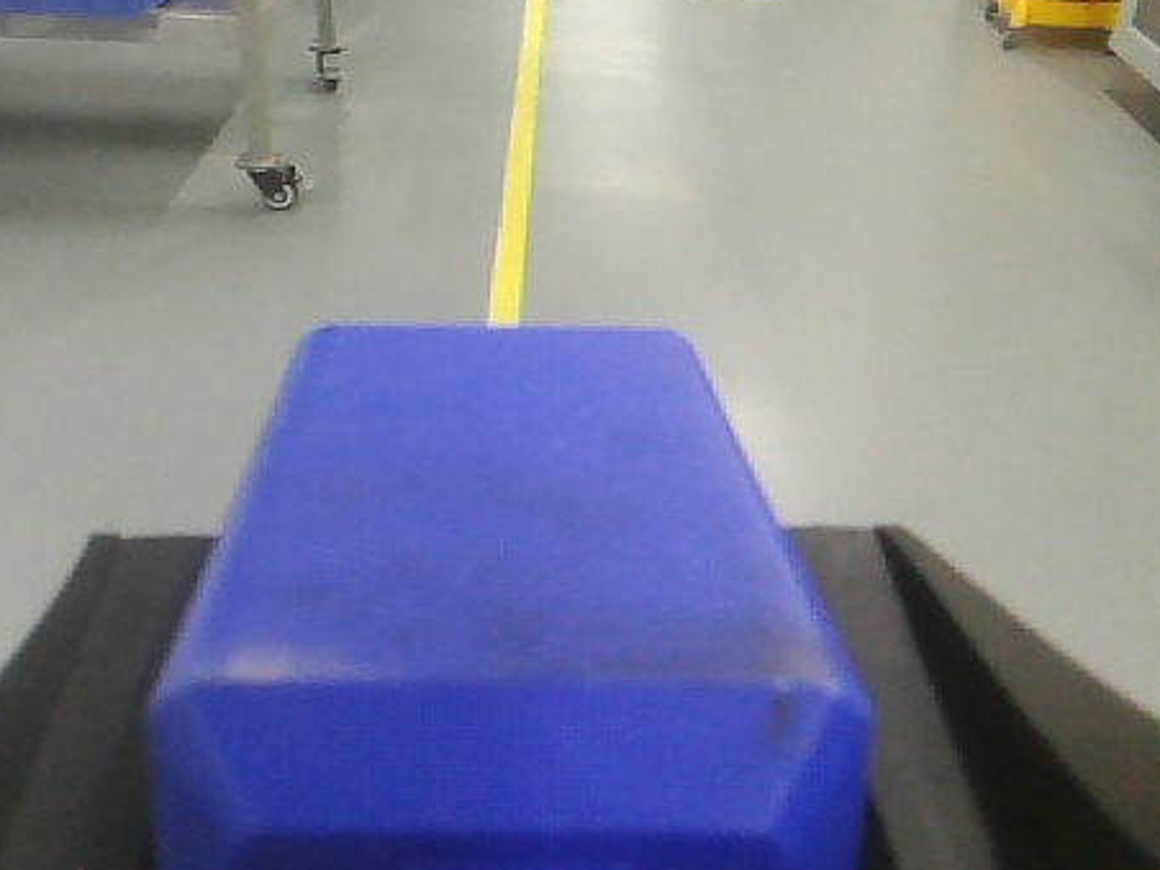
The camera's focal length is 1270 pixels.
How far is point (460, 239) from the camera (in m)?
2.351
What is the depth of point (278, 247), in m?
2.290
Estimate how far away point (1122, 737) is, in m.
0.079
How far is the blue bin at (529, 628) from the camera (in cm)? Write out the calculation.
Actual size: about 4.0 cm
Edges: (180, 628), (832, 628)
Apparent size = 832 - 180 = 652 px
Distance from the camera = focal length * actual size / apparent size = 1270 * 4.0 / 652 = 7.8 cm
